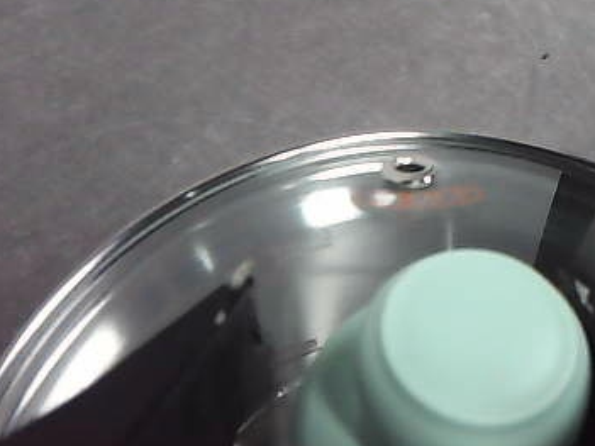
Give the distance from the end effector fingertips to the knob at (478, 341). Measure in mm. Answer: ~36 mm
